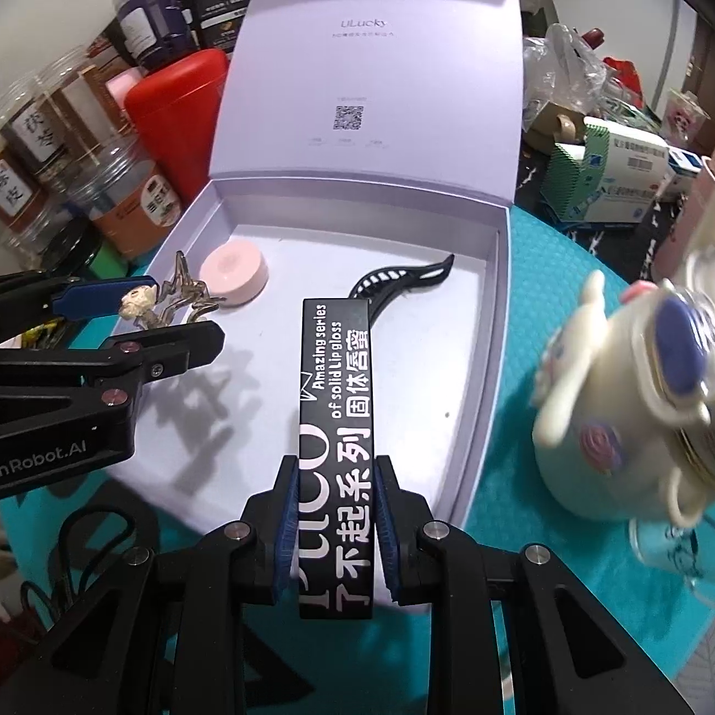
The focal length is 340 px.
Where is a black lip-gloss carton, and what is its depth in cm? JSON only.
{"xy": [338, 418], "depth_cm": 11.3}
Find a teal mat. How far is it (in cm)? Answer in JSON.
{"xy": [547, 286], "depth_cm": 20.4}
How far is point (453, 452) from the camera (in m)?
0.177
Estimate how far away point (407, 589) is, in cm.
6.4
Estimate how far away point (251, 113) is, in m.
0.194
